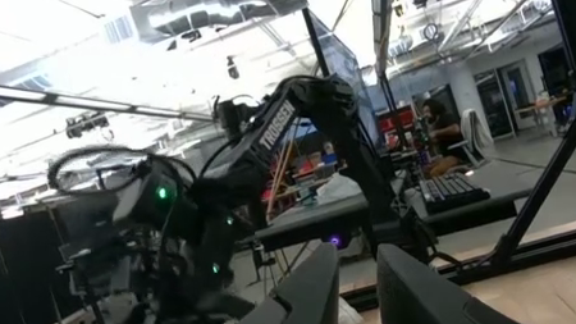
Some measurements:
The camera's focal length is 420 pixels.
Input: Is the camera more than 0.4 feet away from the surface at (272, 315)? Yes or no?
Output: No.
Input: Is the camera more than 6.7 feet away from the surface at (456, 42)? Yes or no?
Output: Yes.
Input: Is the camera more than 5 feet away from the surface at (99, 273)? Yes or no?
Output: Yes.
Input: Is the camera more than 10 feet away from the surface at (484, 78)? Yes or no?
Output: Yes.
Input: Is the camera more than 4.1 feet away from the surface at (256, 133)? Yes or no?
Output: No.
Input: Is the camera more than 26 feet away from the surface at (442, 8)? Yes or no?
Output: No.
